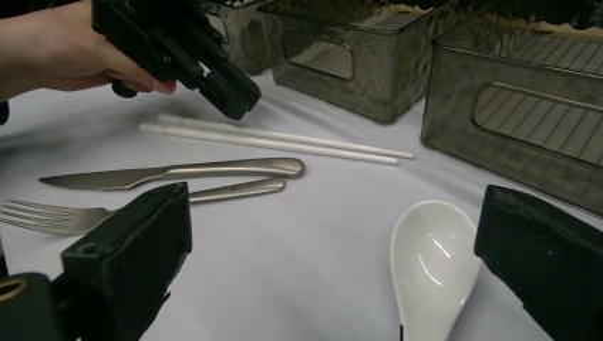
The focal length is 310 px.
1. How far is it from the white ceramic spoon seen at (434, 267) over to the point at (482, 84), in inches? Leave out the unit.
4.2
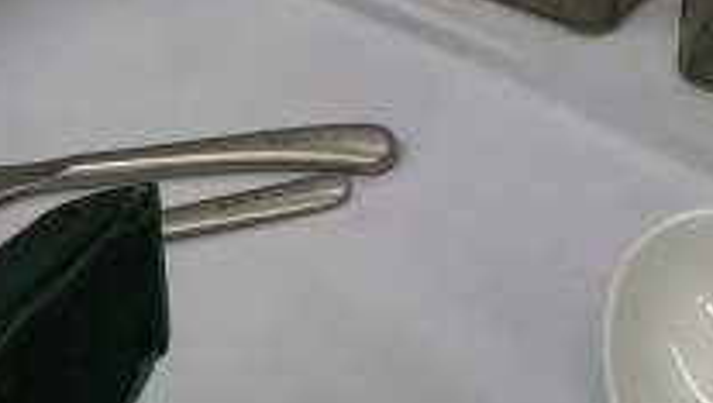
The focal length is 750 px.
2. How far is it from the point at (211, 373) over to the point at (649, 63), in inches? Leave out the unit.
6.2
